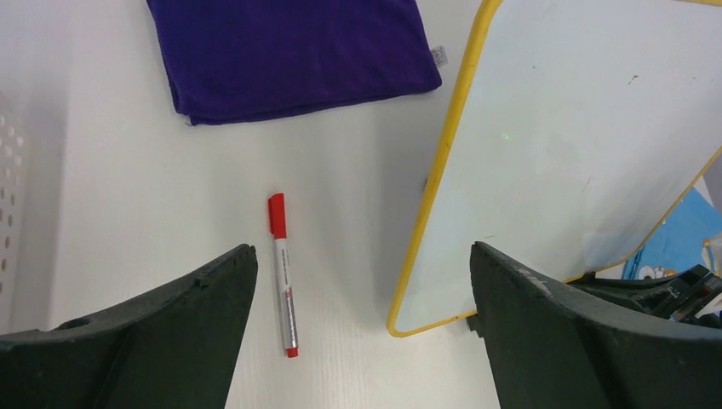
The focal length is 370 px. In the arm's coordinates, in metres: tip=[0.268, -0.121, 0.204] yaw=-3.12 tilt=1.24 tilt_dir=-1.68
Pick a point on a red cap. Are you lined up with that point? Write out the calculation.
Red cap: at (277, 208)
Where the gripper would land if it went straight down: (286, 296)
Error right in the picture ≈ -0.014 m
Error up in the picture ≈ 0.076 m
Picture right, in the arm's axes = (cos(yaw), sin(yaw)) = (cos(-3.12), sin(-3.12)) = (-1.000, -0.022)
Picture up, in the arm's axes = (-sin(yaw), cos(yaw)) = (0.022, -1.000)
Move = error right * picture right + error up * picture up = -0.014 * (-1.000, -0.022) + 0.076 * (0.022, -1.000) = (0.016, -0.076) m
New position = tip + move = (0.268, -0.121) + (0.016, -0.076) = (0.284, -0.197) m
Distance to move = sqrt(0.016^2 + (-0.076)^2) = 0.078 m
Lined up (within 0.02 m)? 0.078 >= 0.02, so no
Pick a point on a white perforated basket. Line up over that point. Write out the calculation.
White perforated basket: at (14, 136)
Where the gripper would land if it went straight down: (286, 296)
Error right in the picture ≈ -0.201 m
Error up in the picture ≈ 0.101 m
Picture right, in the arm's axes = (cos(yaw), sin(yaw)) = (cos(-3.12), sin(-3.12)) = (-1.000, -0.022)
Picture up, in the arm's axes = (-sin(yaw), cos(yaw)) = (0.022, -1.000)
Move = error right * picture right + error up * picture up = -0.201 * (-1.000, -0.022) + 0.101 * (0.022, -1.000) = (0.203, -0.097) m
New position = tip + move = (0.268, -0.121) + (0.203, -0.097) = (0.471, -0.218) m
Distance to move = sqrt(0.203^2 + (-0.097)^2) = 0.225 m
Lined up already (within 0.02 m)? 0.225 >= 0.02, so no
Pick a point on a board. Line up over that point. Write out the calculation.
Board: at (580, 142)
Where the gripper would land if it went straight down: (286, 296)
Error right in the picture ≈ 0.169 m
Error up in the picture ≈ 0.091 m
Picture right, in the arm's axes = (cos(yaw), sin(yaw)) = (cos(-3.12), sin(-3.12)) = (-1.000, -0.022)
Picture up, in the arm's axes = (-sin(yaw), cos(yaw)) = (0.022, -1.000)
Move = error right * picture right + error up * picture up = 0.169 * (-1.000, -0.022) + 0.091 * (0.022, -1.000) = (-0.167, -0.095) m
New position = tip + move = (0.268, -0.121) + (-0.167, -0.095) = (0.101, -0.216) m
Distance to move = sqrt((-0.167)^2 + (-0.095)^2) = 0.192 m
Lined up already (within 0.02 m)? 0.192 >= 0.02, so no
